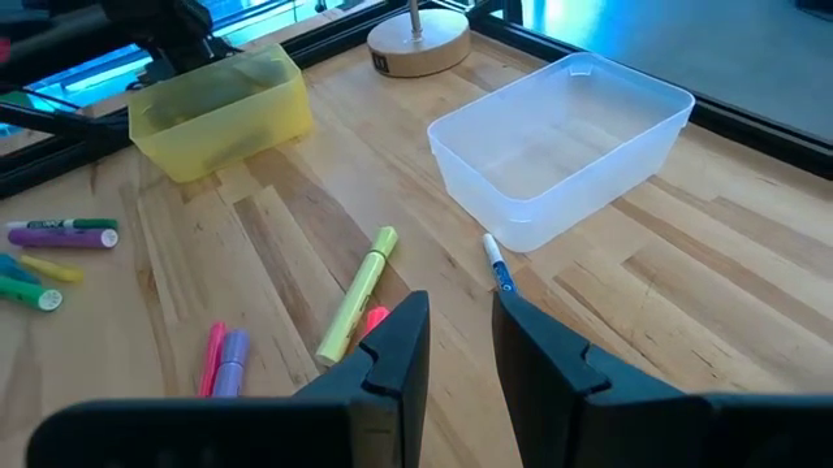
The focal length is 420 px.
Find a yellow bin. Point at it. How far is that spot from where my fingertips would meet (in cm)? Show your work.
Where the fingertips would meet: pixel (466, 304), depth ≈ 10.9 cm
Yellow bin: pixel (224, 111), depth ≈ 43.6 cm
Forward = object depth - fingertip depth = 43.6 - 10.9 = 32.7 cm
Right of the fingertips ≈ -22.1 cm
Down from the fingertips ≈ -14.6 cm
Distance = sqrt(forward^2 + right^2 + down^2) = sqrt(32.7^2 + (-22.1)^2 + (-14.6)^2) = 42.1 cm
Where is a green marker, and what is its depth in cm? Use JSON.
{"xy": [348, 313], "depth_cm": 30.2}
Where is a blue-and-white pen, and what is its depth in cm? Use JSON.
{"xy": [492, 251], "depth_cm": 32.9}
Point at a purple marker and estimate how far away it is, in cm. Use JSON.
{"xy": [236, 343], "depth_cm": 30.0}
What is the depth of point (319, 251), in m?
0.37
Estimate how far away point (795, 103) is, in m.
1.76
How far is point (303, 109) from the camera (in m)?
0.48
